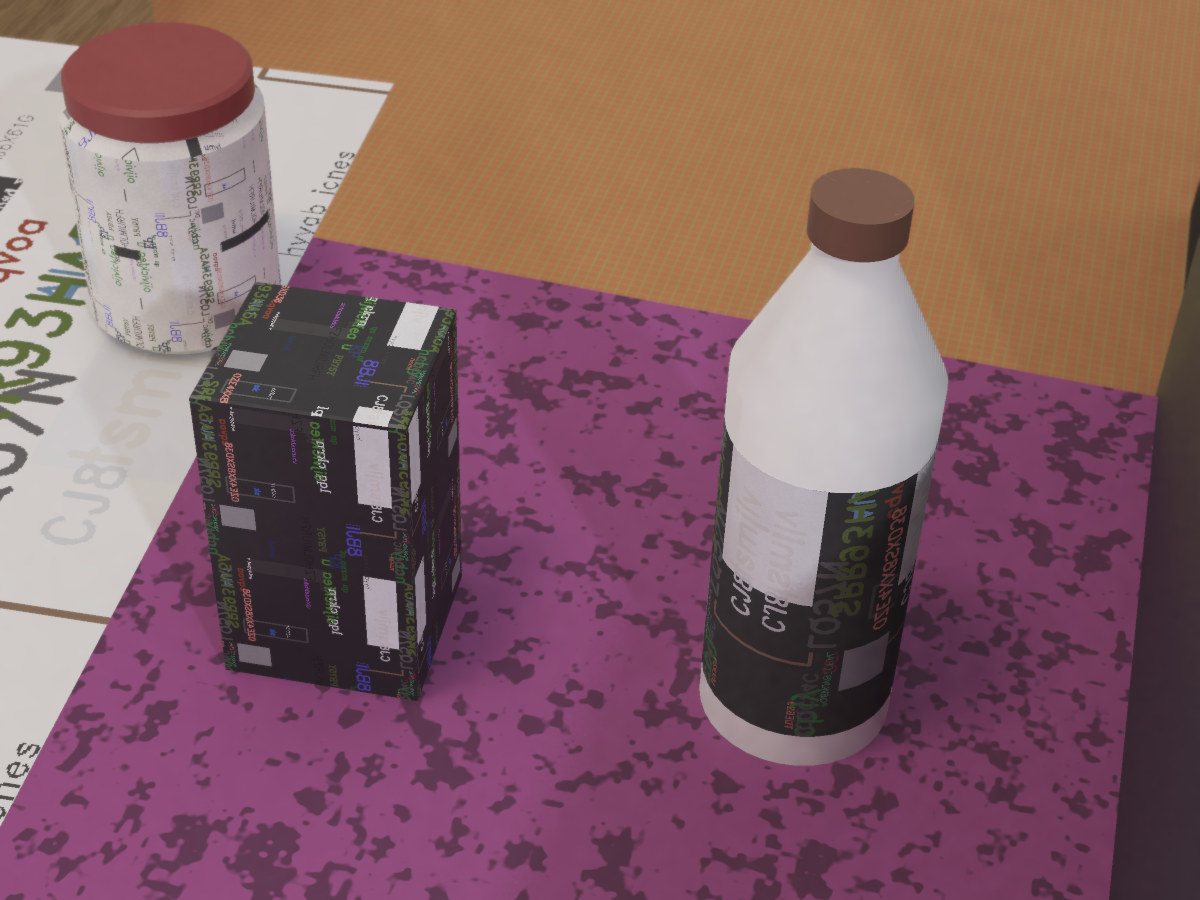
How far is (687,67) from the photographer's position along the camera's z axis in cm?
247.5

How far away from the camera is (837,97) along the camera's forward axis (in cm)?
242.8

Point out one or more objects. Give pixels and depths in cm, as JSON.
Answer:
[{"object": "box", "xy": [332, 487], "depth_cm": 62.8}]

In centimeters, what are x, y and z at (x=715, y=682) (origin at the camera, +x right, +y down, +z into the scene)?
(4.0, 8.0, 67.0)

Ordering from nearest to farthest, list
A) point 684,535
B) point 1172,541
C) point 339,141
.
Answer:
1. point 1172,541
2. point 684,535
3. point 339,141

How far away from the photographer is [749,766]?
2.195ft

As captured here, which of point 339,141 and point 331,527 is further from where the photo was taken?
point 339,141

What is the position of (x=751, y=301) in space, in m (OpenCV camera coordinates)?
(0.163, -0.160, 2.087)

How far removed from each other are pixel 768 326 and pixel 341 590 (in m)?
0.178

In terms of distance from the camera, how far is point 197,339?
82.5 centimetres

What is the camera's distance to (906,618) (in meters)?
0.727

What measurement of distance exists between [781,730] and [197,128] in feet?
1.090

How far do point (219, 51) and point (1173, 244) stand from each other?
1.618 metres

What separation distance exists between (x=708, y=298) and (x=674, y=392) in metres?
1.272

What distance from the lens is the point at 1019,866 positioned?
64.0 centimetres

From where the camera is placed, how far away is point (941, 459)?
0.798m

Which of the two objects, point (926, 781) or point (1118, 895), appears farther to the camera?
point (926, 781)

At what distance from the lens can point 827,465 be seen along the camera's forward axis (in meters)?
0.583
